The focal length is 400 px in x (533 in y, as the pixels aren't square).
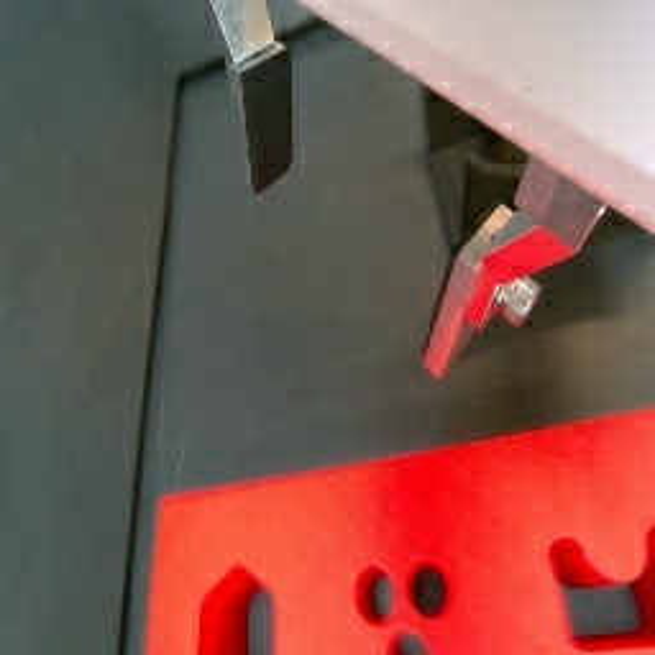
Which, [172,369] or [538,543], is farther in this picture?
[172,369]

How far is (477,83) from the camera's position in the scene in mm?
67

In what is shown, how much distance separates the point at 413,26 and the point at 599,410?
0.192 meters

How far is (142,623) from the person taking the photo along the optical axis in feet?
0.719

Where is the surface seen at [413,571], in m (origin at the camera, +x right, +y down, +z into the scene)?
(0.036, 0.070, 0.154)

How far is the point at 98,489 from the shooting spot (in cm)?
22.9

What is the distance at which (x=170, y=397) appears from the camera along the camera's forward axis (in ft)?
0.870

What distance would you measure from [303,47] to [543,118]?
0.344 metres

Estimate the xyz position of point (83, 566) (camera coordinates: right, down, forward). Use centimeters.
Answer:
(-12.7, 9.5, 21.3)

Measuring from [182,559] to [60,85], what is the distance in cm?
28.0

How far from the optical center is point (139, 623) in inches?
8.63

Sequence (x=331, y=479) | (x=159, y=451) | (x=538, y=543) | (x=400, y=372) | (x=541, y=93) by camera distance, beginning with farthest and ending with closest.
(x=159, y=451) → (x=400, y=372) → (x=331, y=479) → (x=538, y=543) → (x=541, y=93)

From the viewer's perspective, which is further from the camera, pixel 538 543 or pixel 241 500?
pixel 241 500

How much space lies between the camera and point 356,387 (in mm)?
236

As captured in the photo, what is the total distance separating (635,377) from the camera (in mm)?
201

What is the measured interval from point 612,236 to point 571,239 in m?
0.180

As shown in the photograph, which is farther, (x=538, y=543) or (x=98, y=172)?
(x=98, y=172)

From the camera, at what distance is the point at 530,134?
6.4cm

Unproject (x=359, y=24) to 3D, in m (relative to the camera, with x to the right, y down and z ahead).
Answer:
(0.008, -0.046, 0.080)

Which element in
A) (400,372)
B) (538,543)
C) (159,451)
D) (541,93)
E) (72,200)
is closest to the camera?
(541,93)

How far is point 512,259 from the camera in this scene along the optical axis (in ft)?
0.320
